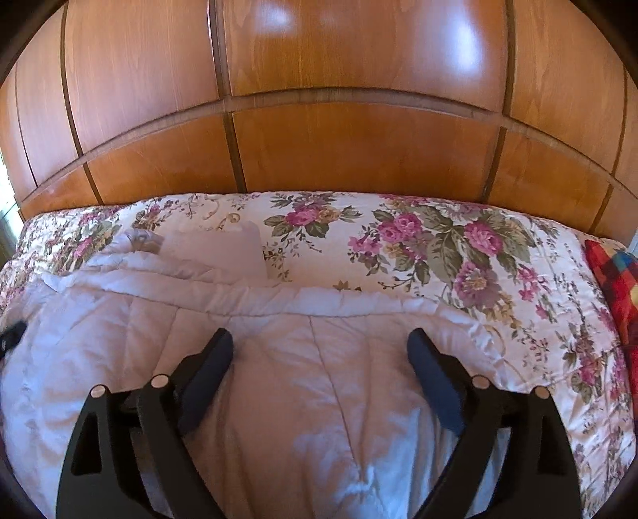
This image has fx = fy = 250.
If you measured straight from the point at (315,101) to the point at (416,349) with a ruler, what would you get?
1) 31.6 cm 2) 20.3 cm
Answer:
1) 31.6 cm
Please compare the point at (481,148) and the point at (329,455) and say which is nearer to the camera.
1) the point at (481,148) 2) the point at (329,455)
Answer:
2) the point at (329,455)
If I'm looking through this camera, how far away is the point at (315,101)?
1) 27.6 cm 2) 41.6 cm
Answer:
1) 27.6 cm
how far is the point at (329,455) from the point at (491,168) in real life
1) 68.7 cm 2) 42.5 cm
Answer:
2) 42.5 cm
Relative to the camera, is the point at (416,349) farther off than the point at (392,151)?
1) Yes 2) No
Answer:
2) No
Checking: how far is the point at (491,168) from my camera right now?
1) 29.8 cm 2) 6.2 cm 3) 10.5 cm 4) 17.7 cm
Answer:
1) 29.8 cm
